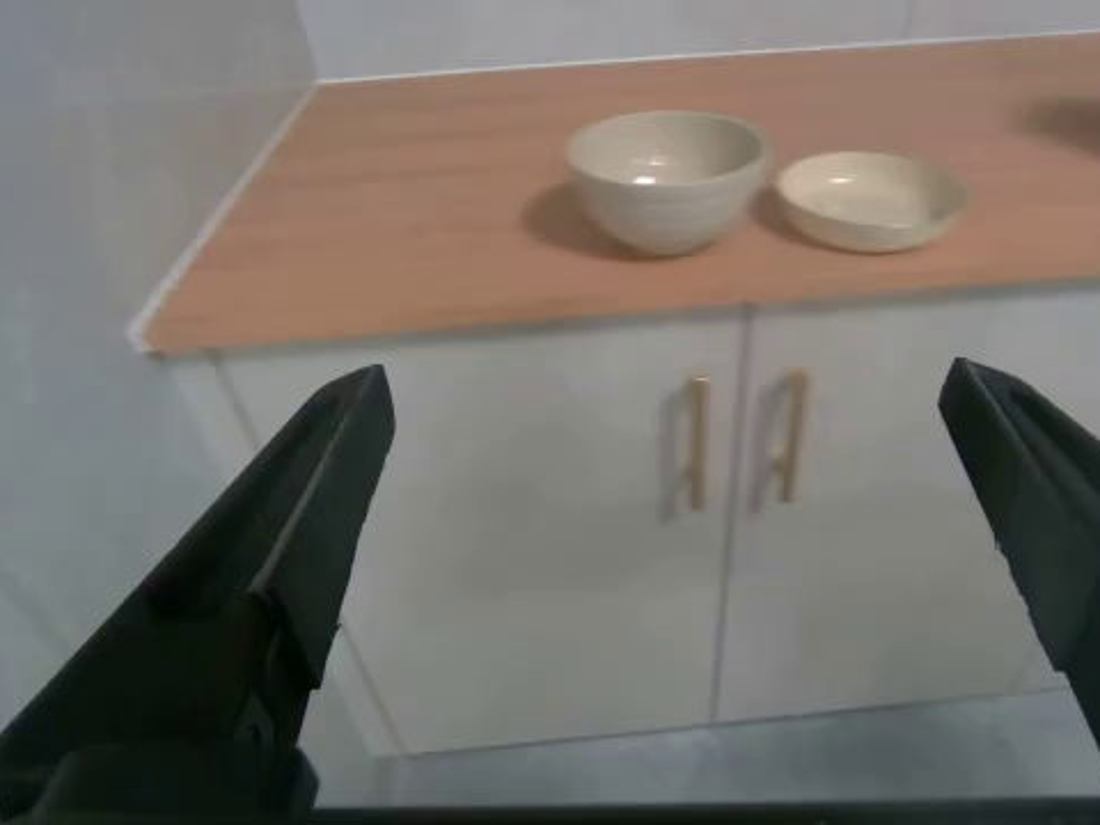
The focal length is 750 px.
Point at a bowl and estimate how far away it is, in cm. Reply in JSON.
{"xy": [668, 163], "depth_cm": 57.6}
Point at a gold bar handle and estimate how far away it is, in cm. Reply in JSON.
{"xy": [697, 381], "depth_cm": 54.2}
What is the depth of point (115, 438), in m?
0.442
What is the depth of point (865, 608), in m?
0.784
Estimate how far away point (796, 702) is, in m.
0.918
